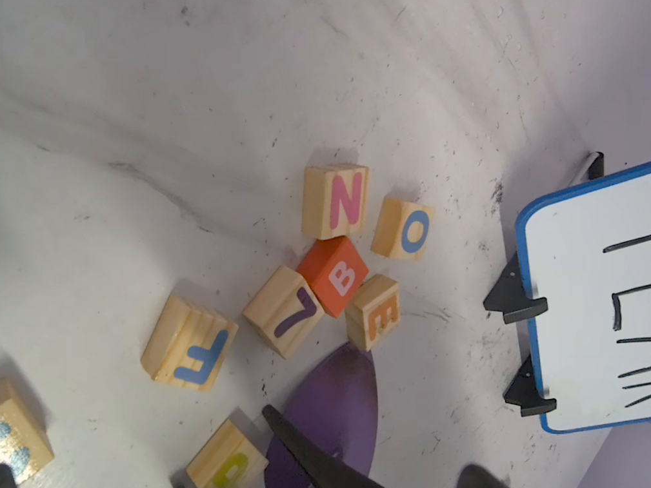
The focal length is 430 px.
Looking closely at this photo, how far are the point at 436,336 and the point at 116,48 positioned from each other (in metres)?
0.28

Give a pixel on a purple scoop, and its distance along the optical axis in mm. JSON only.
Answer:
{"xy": [330, 419], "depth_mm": 239}

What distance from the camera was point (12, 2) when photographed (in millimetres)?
108

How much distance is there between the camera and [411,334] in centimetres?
31.1

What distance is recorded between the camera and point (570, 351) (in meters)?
0.42

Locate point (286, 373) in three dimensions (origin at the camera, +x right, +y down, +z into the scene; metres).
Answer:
(-0.022, 0.065, 0.232)

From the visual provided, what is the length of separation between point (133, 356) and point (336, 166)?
12.2 cm

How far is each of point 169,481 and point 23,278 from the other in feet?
0.39

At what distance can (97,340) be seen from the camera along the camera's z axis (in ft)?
0.49

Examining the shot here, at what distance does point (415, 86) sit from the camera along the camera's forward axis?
245 mm

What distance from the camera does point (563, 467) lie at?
0.71 metres

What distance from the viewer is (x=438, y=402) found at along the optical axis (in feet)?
1.20

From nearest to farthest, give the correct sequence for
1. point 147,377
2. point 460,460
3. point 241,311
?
point 147,377 → point 241,311 → point 460,460

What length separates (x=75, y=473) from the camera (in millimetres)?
158

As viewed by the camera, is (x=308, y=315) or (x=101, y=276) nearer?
(x=101, y=276)

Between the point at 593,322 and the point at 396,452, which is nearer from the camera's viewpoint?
the point at 396,452

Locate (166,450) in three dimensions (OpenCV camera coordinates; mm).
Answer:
(-73, 88, 188)

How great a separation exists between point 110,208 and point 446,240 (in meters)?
0.23
